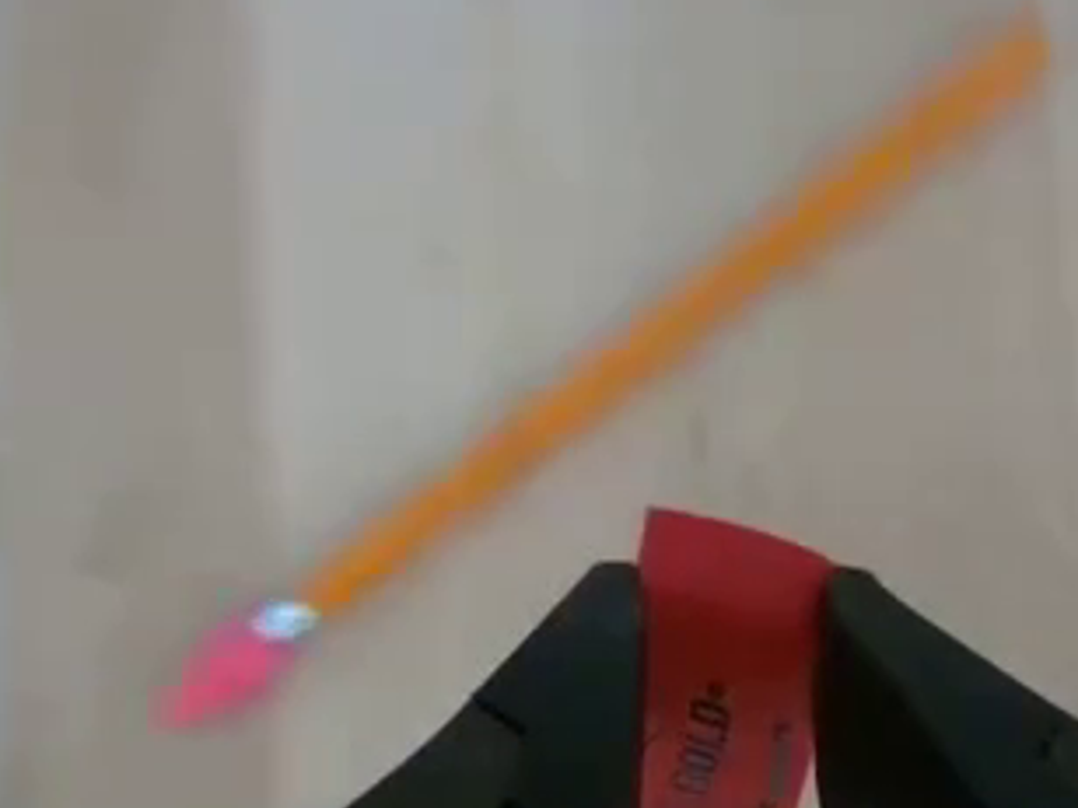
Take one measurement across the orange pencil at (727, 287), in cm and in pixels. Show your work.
True size ≈ 19.6 cm
Edges: (161, 722), (1047, 43)
Size in the image = sqrt((1047 - 161)^2 + (722 - 43)^2) = 1116 px
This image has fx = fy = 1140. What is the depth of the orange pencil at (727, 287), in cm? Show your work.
Distance from the camera = focal length * true size / size in the image = 1140 * 19.6 / 1116 = 20.0 cm
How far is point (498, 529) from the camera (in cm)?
19.7
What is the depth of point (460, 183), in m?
0.200
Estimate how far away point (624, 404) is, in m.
0.197
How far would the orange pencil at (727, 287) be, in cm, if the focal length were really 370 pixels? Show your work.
Distance from the camera = focal length * true size / size in the image = 370 * 19.6 / 1116 = 6.5 cm
